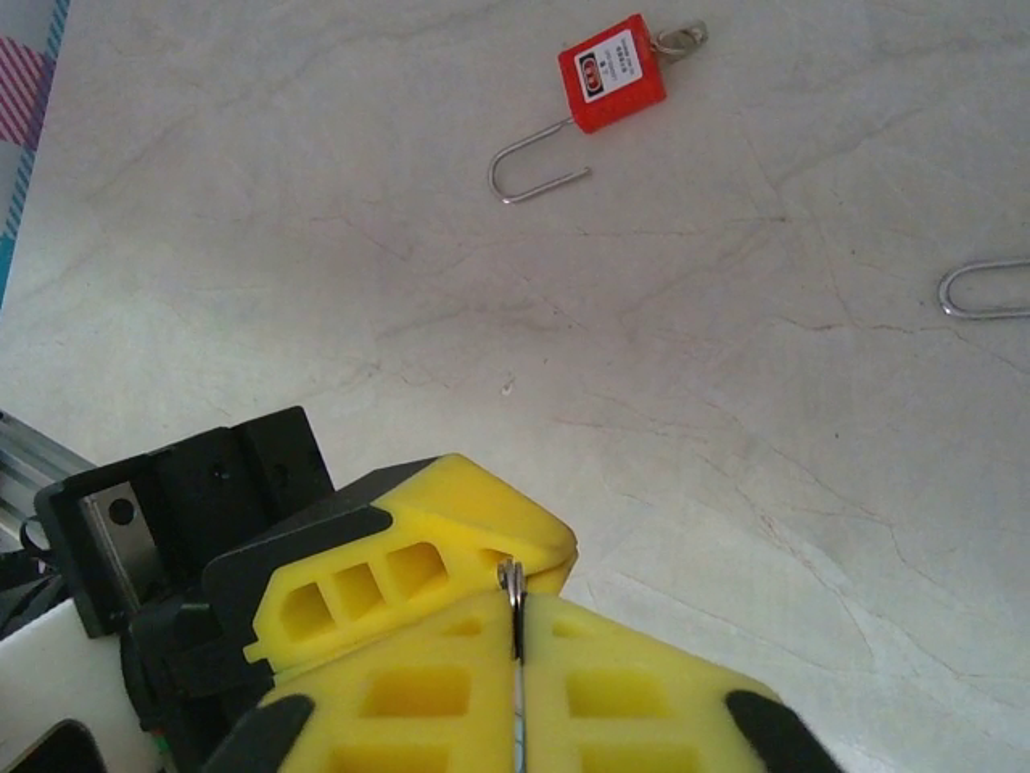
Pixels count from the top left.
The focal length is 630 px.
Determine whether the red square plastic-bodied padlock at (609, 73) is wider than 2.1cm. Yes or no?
Yes.
